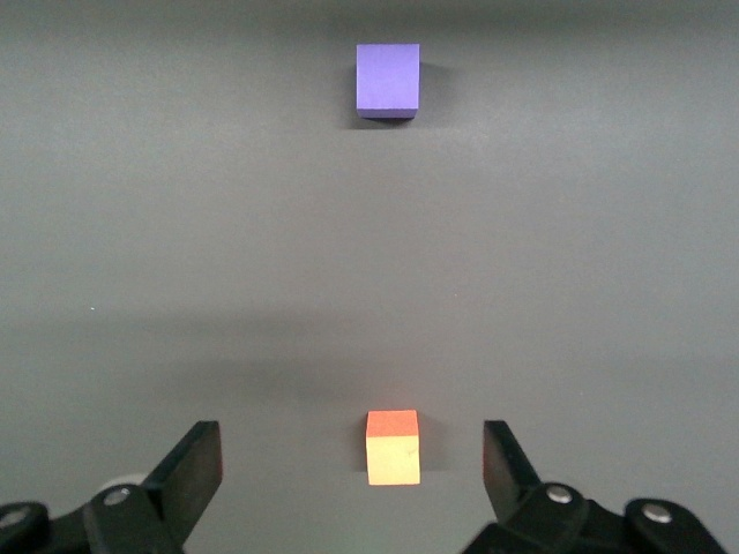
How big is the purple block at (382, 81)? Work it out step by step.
True size ~ 5.9 cm
Edge pixels: (357, 81), (418, 81)
Apparent size = 418 - 357 = 61 px
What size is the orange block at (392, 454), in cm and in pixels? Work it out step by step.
True size ~ 8.2 cm
Edge pixels: (391, 411), (394, 484)
Apparent size = sqrt((394 - 391)**2 + (484 - 411)**2) = 73 px
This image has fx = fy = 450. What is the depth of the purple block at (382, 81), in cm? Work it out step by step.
Depth = focal length * true size / apparent size = 450 * 5.9 / 61 = 43.5 cm
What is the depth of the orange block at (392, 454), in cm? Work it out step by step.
Depth = focal length * true size / apparent size = 450 * 8.2 / 73 = 50.5 cm
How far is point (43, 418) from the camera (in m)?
0.584
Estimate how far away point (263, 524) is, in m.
0.602
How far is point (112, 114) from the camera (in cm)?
50.3
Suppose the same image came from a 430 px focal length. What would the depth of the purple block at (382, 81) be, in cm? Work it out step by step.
Depth = focal length * true size / apparent size = 430 * 5.9 / 61 = 41.6 cm
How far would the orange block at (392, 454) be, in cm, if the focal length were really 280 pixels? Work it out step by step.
Depth = focal length * true size / apparent size = 280 * 8.2 / 73 = 31.5 cm
